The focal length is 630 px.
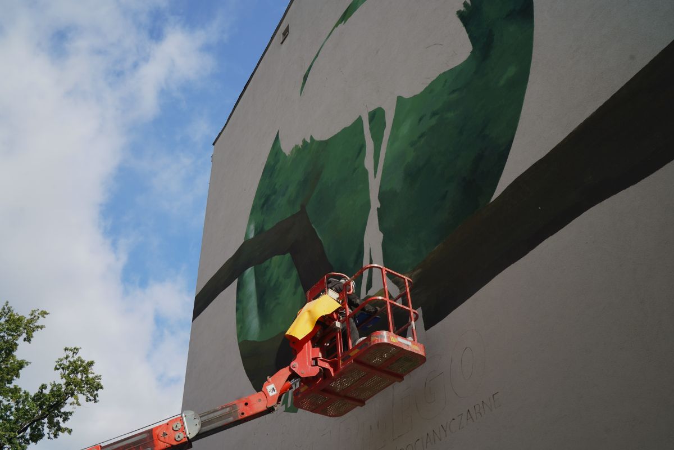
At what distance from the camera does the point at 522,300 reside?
7.55 metres

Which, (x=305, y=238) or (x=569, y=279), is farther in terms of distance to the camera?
(x=305, y=238)

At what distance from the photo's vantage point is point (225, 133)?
21875 mm

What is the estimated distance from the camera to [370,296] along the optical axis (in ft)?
34.1

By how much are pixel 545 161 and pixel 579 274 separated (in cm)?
171

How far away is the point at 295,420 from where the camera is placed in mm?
11406

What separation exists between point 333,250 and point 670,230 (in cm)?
685

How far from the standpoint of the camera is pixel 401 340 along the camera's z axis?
25.4 feet

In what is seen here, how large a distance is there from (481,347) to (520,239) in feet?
4.75

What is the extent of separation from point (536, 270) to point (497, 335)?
36.0 inches

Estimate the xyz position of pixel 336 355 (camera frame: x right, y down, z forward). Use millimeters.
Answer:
(-11, 1781, 8625)

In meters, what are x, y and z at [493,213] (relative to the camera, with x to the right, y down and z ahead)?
(2.13, -0.16, 8.58)

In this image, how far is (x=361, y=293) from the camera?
35.3 feet

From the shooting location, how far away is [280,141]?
1667cm

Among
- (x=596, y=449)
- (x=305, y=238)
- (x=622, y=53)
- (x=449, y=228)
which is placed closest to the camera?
(x=596, y=449)

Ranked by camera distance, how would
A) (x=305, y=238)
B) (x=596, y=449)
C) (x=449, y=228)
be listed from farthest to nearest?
(x=305, y=238) → (x=449, y=228) → (x=596, y=449)

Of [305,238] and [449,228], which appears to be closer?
[449,228]

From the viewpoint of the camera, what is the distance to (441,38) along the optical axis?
11070mm

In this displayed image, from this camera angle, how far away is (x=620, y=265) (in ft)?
21.6

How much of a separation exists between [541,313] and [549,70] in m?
3.36

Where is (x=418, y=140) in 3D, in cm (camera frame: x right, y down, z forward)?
(137, -143, 1069)

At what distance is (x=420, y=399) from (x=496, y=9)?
6091mm
